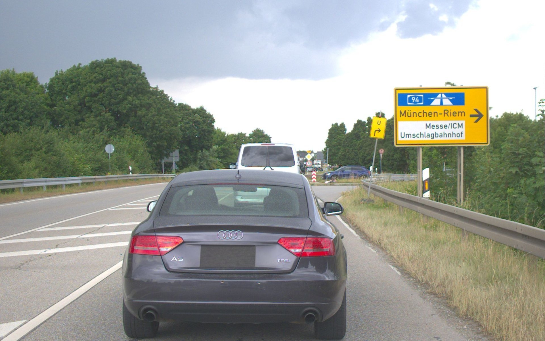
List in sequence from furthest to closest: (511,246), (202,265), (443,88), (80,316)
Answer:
(443,88) → (511,246) → (80,316) → (202,265)

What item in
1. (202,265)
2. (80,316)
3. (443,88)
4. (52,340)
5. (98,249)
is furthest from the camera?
(443,88)

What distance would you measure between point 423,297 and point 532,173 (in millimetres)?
9470

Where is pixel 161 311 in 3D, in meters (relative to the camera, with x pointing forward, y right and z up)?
(6.94, -0.78, -1.02)

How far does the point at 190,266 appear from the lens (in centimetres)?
705

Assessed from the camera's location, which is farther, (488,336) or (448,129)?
(448,129)

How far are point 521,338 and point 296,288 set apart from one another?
1951 millimetres

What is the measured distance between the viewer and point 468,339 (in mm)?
8194

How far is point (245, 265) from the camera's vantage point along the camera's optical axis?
6.95 meters

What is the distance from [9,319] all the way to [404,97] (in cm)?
1703

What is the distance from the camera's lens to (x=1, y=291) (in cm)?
1095

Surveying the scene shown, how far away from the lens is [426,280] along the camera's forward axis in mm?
11794

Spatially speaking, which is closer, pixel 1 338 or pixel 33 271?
pixel 1 338

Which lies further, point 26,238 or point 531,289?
point 26,238

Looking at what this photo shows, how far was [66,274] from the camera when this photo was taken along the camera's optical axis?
12.6 meters

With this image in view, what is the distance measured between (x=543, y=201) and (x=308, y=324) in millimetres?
10202

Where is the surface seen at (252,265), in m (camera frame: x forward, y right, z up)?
(6.94, -0.13, -0.70)

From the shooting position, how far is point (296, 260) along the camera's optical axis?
697cm

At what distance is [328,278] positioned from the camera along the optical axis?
711 centimetres

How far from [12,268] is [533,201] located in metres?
9.61

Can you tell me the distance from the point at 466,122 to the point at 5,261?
46.1 feet

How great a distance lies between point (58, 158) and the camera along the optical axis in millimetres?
49356

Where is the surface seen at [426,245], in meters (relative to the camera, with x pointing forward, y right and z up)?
(14.72, 2.36, -1.18)
